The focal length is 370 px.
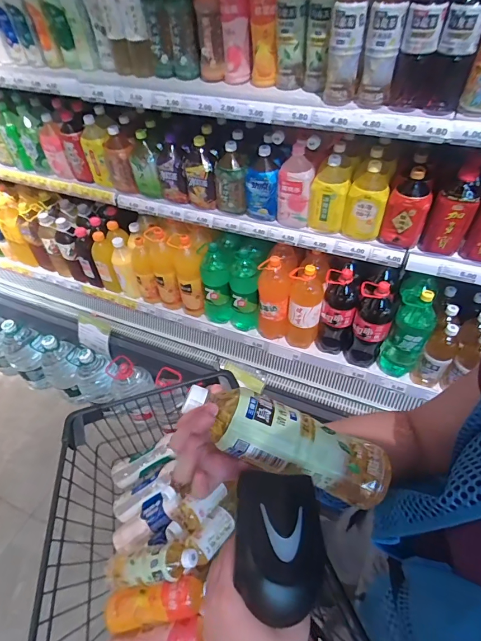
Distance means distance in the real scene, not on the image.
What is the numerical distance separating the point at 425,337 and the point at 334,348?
0.984 ft

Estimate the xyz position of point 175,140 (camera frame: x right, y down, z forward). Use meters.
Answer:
(-0.195, -0.537, 1.091)

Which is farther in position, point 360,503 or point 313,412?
point 313,412

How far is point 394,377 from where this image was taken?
1.132 m

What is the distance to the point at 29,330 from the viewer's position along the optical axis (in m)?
1.487

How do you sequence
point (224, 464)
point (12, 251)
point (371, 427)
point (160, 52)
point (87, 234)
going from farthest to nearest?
1. point (12, 251)
2. point (87, 234)
3. point (160, 52)
4. point (371, 427)
5. point (224, 464)

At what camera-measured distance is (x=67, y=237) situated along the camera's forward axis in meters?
1.380

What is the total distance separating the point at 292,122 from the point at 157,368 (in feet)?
3.017

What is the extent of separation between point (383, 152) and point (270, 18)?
1.258 feet

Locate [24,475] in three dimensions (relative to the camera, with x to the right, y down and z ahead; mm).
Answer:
(-849, 609, 1439)

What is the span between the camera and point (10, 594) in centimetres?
117.9

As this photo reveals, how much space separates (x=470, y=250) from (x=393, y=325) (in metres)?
0.261

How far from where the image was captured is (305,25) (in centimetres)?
73.1

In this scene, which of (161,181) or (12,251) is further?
(12,251)

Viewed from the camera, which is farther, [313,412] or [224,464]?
[313,412]

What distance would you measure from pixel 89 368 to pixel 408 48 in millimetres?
1336

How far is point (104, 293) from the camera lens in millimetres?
1473

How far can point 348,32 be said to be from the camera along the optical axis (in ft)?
2.142

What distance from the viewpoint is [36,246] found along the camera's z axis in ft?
4.863

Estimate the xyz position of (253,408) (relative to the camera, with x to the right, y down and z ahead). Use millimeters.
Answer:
(12, 81, 338)

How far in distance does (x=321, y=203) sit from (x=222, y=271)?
387mm

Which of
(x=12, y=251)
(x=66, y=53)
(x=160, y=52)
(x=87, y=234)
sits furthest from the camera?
(x=12, y=251)

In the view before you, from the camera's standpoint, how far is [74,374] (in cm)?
141.6
